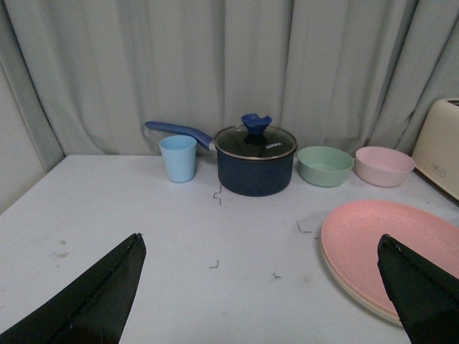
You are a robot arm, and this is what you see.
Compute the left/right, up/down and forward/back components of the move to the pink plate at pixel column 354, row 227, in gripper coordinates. right: 203 mm / down: 245 mm / forward: 295 mm
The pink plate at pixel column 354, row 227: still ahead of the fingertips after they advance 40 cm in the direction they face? no
